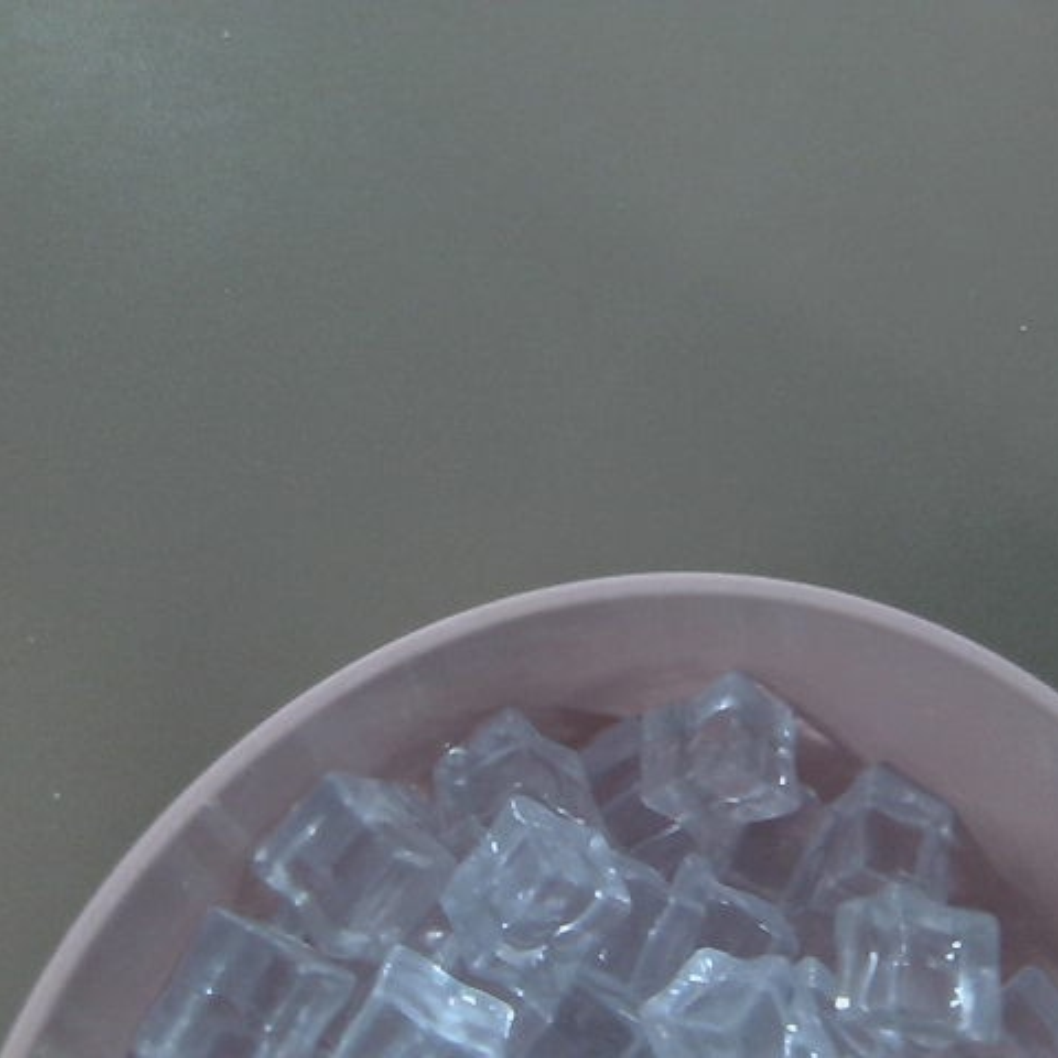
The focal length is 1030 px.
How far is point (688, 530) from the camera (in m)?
0.265
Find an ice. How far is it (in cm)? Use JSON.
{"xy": [358, 865], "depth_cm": 17.5}
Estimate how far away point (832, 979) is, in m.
0.183
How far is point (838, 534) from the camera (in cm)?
27.1
